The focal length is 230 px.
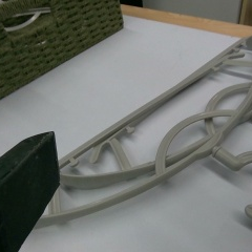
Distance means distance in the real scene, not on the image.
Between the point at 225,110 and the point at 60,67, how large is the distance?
0.984 feet

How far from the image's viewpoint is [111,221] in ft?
0.685

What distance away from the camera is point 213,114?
25.9 centimetres

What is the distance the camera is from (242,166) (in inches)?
7.99

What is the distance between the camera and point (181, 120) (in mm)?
278

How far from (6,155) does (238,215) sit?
7.45 inches

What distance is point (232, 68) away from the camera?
33.1 cm

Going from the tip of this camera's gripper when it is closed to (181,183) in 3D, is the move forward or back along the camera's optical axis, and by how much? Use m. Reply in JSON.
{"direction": "forward", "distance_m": 0.109}

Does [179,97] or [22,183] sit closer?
[22,183]

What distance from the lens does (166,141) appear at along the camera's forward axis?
0.240 m

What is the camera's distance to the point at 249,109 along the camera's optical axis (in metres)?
0.258

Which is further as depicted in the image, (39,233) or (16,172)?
(39,233)

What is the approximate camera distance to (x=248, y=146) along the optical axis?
0.767 ft

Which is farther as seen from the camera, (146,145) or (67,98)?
(67,98)

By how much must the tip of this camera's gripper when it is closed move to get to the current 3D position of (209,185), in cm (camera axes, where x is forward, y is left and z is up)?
(10.2, -6.3, -5.1)

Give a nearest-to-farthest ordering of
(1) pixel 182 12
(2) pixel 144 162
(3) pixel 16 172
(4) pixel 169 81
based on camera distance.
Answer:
(3) pixel 16 172 < (2) pixel 144 162 < (4) pixel 169 81 < (1) pixel 182 12

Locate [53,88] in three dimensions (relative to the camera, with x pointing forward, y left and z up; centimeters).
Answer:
(37.9, 11.6, 6.0)

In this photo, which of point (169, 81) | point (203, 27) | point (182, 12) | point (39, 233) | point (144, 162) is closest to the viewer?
point (39, 233)

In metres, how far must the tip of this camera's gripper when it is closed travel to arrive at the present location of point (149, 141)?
0.154

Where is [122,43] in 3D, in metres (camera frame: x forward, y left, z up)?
(0.447, 0.007, 0.161)

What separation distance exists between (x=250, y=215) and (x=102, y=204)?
0.125 metres

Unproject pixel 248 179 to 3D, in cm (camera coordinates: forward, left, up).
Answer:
(20.9, -11.6, -5.2)

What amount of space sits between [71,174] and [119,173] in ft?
0.160

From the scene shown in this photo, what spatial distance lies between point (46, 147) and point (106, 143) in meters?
0.178

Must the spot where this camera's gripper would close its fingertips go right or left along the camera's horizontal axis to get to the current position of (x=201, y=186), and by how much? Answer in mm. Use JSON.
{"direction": "right", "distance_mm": 55}

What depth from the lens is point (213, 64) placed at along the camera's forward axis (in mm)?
333

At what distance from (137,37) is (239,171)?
0.338 meters
